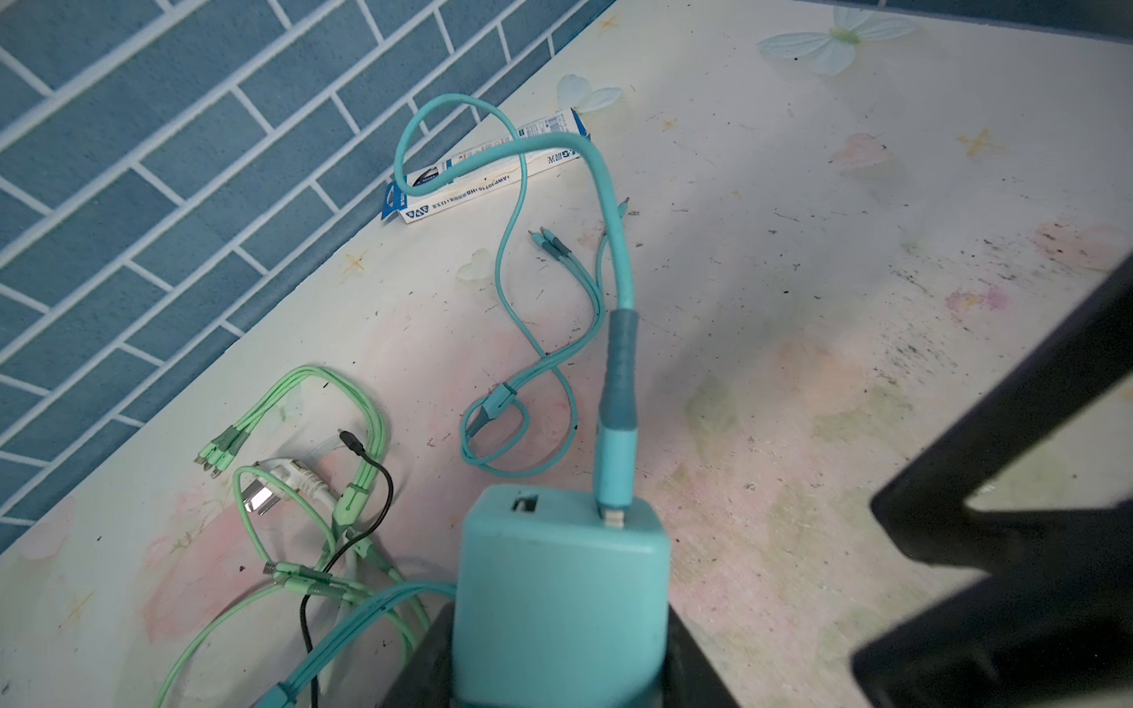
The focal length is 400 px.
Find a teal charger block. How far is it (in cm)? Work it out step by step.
Position in the image: (560, 623)
Edge pixels: (456, 592), (668, 611)
Span in the image = √((668 - 456)² + (611 - 592)²) = 213 px
Real span ≈ 3.8 cm
Distance from the camera = focal length × real span / span in the image = 400 × 3.8 / 213 = 7.1 cm
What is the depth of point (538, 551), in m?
0.07
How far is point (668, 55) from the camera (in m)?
0.39
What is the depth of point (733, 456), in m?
0.22
